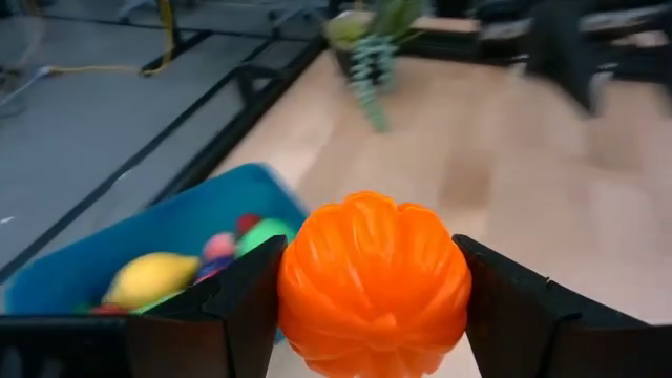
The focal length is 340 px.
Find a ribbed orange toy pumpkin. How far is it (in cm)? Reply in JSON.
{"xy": [374, 284], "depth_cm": 7.4}
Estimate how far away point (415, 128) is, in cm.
41.2
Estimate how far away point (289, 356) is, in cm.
23.8
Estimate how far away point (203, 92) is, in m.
2.14
